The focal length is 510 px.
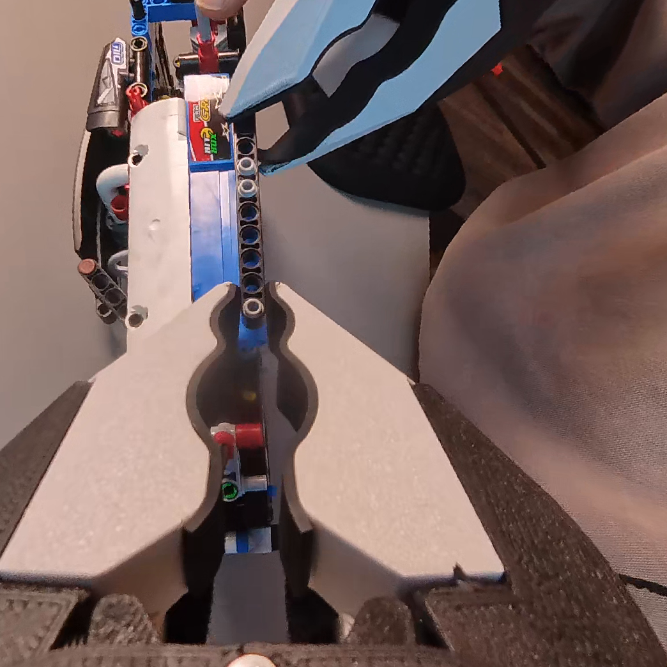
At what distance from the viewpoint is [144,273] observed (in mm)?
162

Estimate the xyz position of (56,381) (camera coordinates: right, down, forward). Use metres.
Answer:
(-0.122, 0.021, 0.209)

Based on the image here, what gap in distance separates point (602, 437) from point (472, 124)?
229.9cm

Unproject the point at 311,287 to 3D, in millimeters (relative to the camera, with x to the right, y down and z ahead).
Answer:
(-17, -29, 331)

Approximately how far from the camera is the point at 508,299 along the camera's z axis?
341 millimetres

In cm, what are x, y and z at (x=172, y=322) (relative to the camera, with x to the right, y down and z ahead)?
(-3.6, -0.2, 11.0)

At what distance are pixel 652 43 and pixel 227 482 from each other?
0.363 meters

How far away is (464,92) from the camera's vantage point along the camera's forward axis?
7.856ft

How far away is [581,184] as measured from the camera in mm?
344

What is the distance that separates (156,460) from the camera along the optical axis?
0.076 meters

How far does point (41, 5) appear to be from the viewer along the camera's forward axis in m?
0.271

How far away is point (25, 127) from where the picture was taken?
0.240 metres

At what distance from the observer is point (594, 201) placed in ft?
1.036

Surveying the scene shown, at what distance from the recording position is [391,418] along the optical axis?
0.091 m
